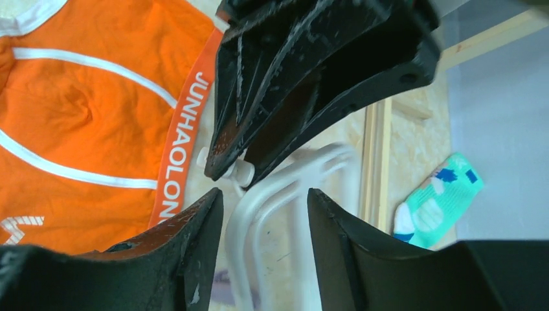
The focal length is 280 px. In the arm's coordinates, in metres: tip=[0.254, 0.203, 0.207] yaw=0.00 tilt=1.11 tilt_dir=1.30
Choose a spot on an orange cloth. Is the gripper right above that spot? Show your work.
Orange cloth: pixel (85, 118)
Spot straight below the gripper: (190, 201)
Error right in the image ≈ -0.108 m
Error up in the image ≈ 0.081 m
Image right, in the arm's axes = (cos(yaw), sin(yaw)) = (cos(0.00), sin(0.00)) = (1.000, 0.000)
Image up, in the arm's axes = (-sin(yaw), cos(yaw)) = (0.000, 1.000)
Move = error right * image right + error up * image up = -0.108 * (1.000, 0.000) + 0.081 * (0.000, 1.000) = (-0.108, 0.081) m
Goal = tip + move = (0.254, 0.203) + (-0.108, 0.081) = (0.146, 0.284) m
Length of the move = sqrt((-0.108)^2 + 0.081^2) = 0.135 m
Lined up (within 0.02 m)? 0.135 >= 0.02, so no
